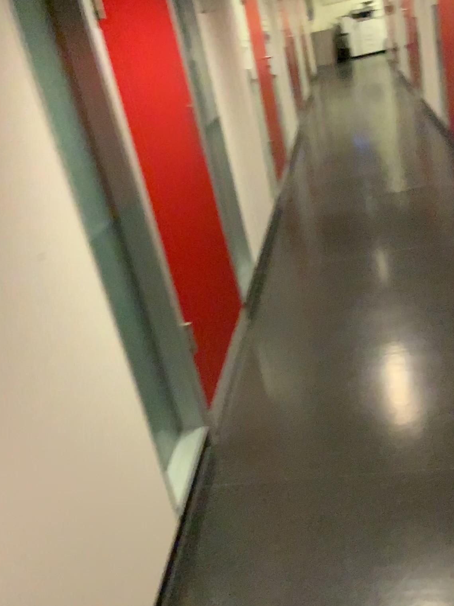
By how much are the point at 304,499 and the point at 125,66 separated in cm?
153

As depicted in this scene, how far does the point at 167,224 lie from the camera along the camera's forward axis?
2.30 metres

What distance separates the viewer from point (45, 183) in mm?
1453

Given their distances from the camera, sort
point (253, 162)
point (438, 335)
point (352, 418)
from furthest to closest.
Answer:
point (253, 162) > point (438, 335) > point (352, 418)

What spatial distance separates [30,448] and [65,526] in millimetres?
210

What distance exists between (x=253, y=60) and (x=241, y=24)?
341mm

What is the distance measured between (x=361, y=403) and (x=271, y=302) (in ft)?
3.65

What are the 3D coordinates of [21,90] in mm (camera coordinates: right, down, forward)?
(-451, -466, 1391)

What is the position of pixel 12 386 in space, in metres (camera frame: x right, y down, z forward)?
(-0.40, 0.16, 1.21)

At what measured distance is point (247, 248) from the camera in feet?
12.8

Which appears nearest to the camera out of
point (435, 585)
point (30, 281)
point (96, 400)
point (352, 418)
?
point (30, 281)

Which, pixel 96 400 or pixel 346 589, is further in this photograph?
pixel 346 589

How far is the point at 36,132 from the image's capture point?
144cm

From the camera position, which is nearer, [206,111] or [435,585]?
[435,585]

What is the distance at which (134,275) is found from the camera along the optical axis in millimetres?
2117

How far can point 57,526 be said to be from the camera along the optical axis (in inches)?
50.9

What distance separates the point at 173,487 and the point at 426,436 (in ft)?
2.88

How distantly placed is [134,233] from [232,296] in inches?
48.7

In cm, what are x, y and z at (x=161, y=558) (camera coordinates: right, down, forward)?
(-19, 72, 181)

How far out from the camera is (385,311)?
3064 mm

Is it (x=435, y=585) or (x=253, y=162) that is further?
(x=253, y=162)

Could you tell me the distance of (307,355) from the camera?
112 inches

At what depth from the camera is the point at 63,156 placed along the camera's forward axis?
184 cm
